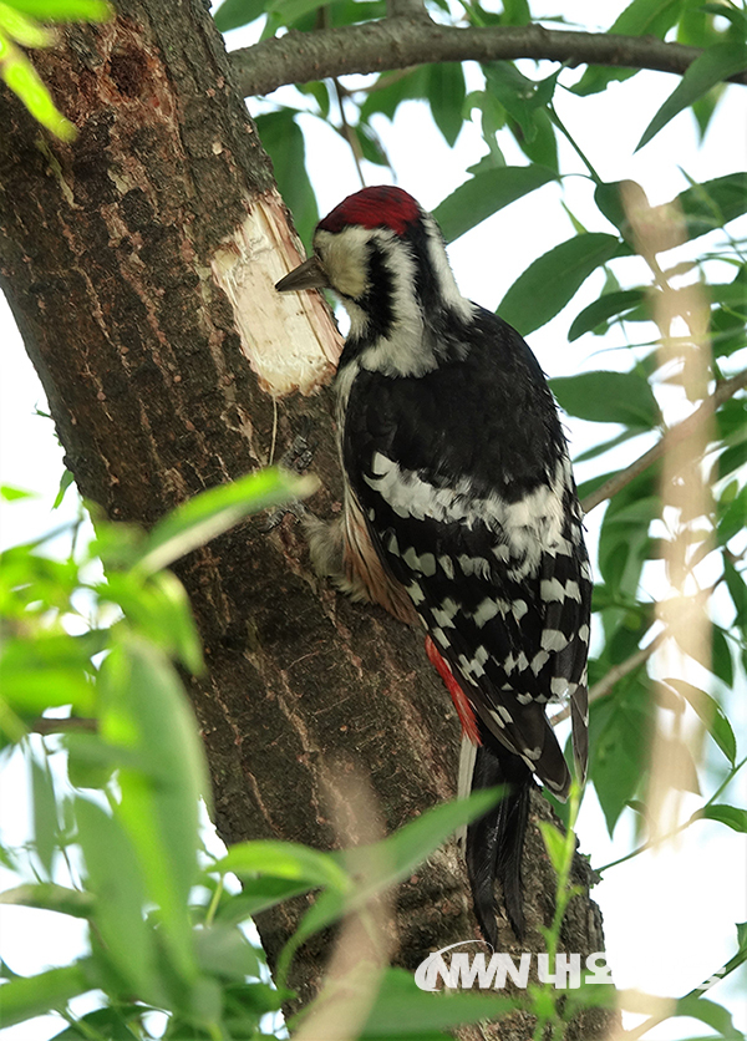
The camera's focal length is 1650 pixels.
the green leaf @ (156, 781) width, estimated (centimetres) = 2
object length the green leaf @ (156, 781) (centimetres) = 8
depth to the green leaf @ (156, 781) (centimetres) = 41
